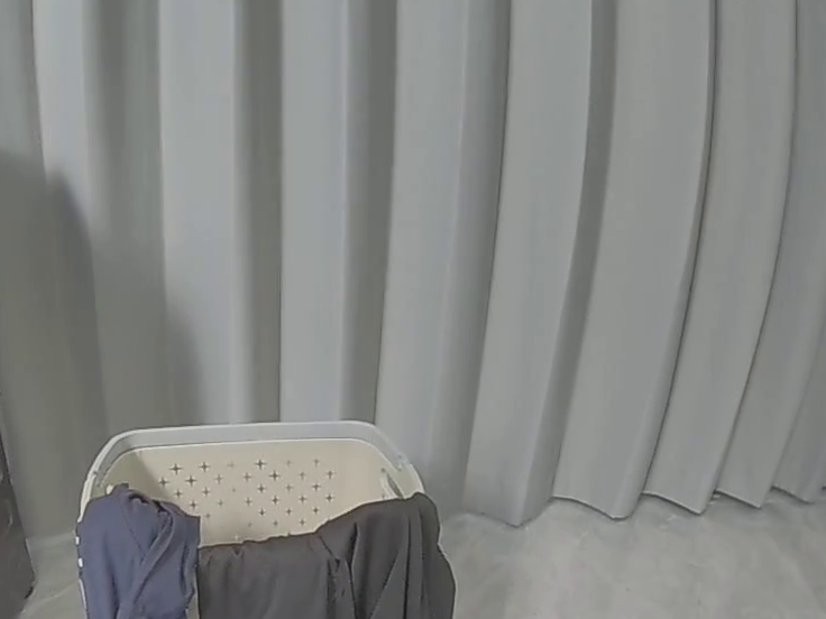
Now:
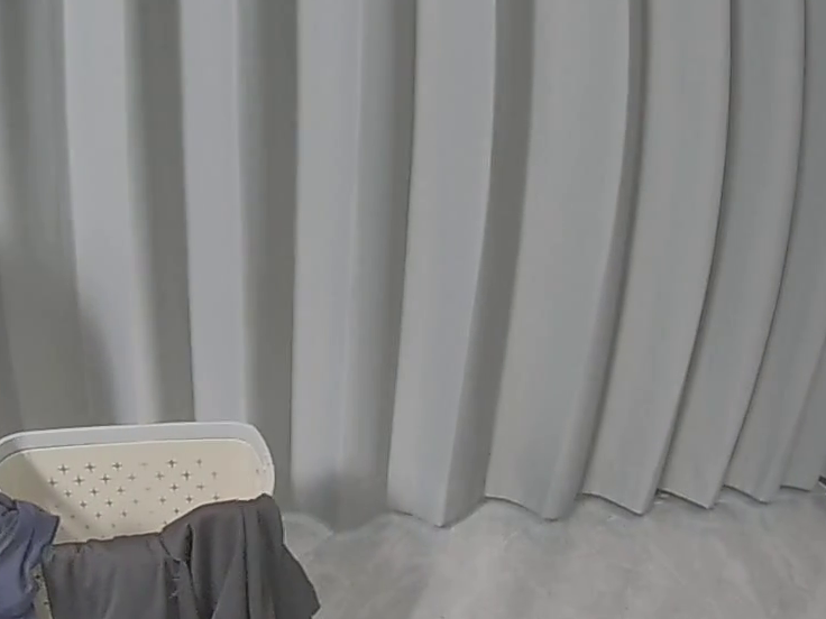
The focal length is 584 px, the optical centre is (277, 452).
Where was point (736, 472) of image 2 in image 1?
[783, 474]
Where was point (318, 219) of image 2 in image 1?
[414, 222]
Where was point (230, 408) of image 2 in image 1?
[325, 409]
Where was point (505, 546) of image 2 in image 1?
[578, 545]
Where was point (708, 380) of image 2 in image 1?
[762, 385]
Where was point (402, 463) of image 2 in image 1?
[480, 464]
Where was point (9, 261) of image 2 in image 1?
[103, 255]
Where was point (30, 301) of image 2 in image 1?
[122, 296]
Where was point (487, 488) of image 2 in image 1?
[556, 489]
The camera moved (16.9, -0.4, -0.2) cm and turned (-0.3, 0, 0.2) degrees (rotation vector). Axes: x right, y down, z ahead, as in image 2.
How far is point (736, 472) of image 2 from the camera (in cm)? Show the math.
In image 1: (783, 474)
Lens distortion: too large to triangulate
Estimated depth ≈ 121.7 cm
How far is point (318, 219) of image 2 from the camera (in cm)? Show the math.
In image 1: (414, 222)
Lens distortion: too large to triangulate
Estimated depth ≈ 96.5 cm
